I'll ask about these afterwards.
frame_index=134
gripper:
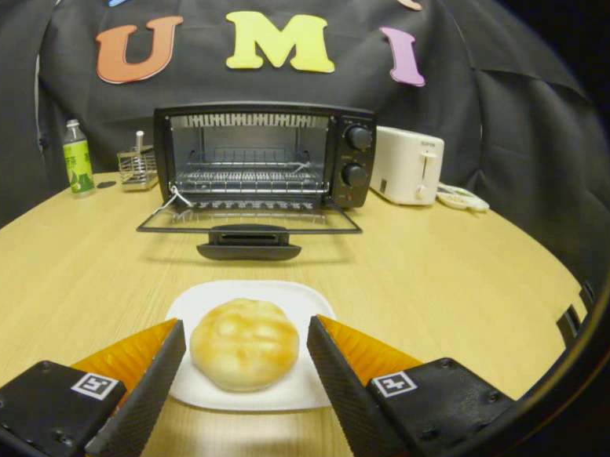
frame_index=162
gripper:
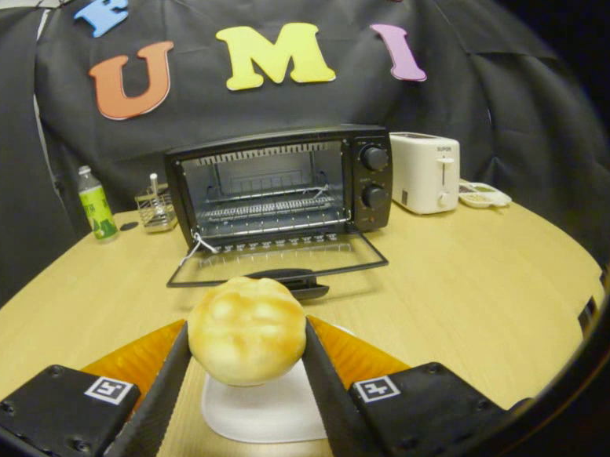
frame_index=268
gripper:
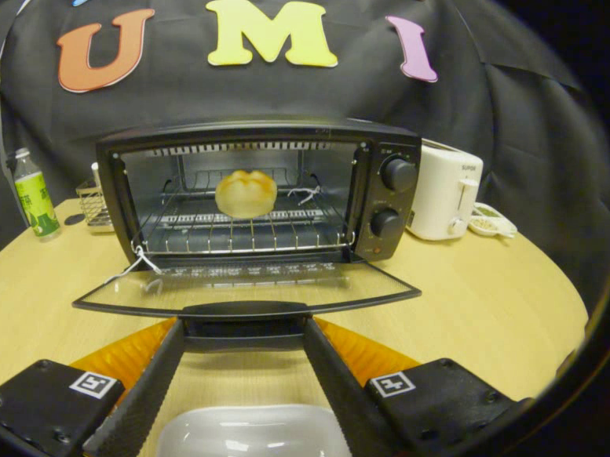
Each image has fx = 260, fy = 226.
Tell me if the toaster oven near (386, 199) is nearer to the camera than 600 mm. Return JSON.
{"result": true}
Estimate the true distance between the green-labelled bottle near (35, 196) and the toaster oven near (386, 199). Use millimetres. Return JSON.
{"result_mm": 543}
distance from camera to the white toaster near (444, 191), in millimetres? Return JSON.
{"result_mm": 351}
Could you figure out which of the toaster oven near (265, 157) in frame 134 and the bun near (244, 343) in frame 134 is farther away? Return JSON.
{"result": "toaster oven"}
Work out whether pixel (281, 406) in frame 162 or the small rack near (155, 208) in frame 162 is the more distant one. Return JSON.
{"result": "small rack near (155, 208) in frame 162"}
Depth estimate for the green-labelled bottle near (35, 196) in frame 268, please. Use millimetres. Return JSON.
{"result_mm": 253}
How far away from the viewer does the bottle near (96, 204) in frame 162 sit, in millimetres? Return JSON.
{"result_mm": 422}
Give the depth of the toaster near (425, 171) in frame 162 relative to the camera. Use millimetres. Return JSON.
{"result_mm": 437}
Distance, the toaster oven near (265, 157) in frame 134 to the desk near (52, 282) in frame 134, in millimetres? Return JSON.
{"result_mm": 504}
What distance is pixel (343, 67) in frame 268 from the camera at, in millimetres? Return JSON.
{"result_mm": 564}
